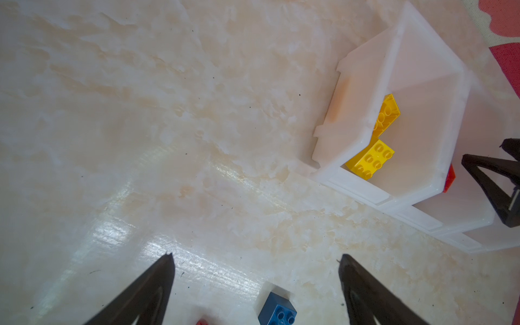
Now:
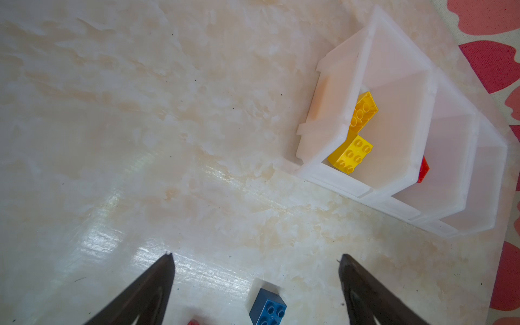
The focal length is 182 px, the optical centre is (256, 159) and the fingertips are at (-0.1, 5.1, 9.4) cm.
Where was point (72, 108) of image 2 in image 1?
[93, 102]
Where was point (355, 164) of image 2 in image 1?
[374, 170]
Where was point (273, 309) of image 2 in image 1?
[283, 315]
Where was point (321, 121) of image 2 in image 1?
[340, 123]
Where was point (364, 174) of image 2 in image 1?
[383, 180]
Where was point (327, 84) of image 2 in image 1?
[348, 85]
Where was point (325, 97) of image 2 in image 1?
[346, 98]
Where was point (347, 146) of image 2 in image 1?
[367, 150]
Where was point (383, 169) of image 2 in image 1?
[405, 177]
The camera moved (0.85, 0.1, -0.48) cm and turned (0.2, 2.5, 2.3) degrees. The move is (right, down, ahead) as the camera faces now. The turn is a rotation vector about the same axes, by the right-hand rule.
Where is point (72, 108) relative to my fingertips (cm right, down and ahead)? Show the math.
In image 1: (93, 102)
Lens distortion: small
Corrected for the turn = (93, 102) rotated by (-0.2, -2.5, -2.3) degrees = (76, 107)
Parallax in x = 76 − 72 = 4 px, too small to triangulate
Estimated depth ≈ 16.0 cm
Right of the camera ≈ -16.2 cm
Down from the camera ≈ -4.2 cm
Offset = (right, down, depth) − fingertips = (-16.2, -4.2, 16.0) − (-0.1, 5.1, 9.4) = (-16.1, -9.3, 6.6) cm
Would the fingertips close on that exact spot? no
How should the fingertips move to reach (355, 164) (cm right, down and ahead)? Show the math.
In image 1: (374, 170)
Lens distortion: small
Corrected for the turn = (374, 170) rotated by (-0.2, -2.5, -2.3) degrees = (363, 166)
Parallax in x = 363 − 355 = 8 px, too small to triangulate
Estimated depth ≈ 25.0 cm
Right of the camera = (x − centre x) × depth ÷ focal length = (355 − 256) × 25.0 ÷ 182 = 13.6 cm
Down from the camera = (y − centre y) × depth ÷ focal length = (164 − 159) × 25.0 ÷ 182 = 0.7 cm
Offset = (right, down, depth) − fingertips = (13.6, 0.7, 25.0) − (-0.1, 5.1, 9.4) = (13.7, -4.4, 15.6) cm
Would the fingertips close on that exact spot? no
